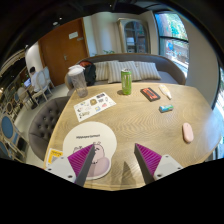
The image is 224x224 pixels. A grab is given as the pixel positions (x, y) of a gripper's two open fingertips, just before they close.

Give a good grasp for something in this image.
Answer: [[164, 104], [170, 114]]

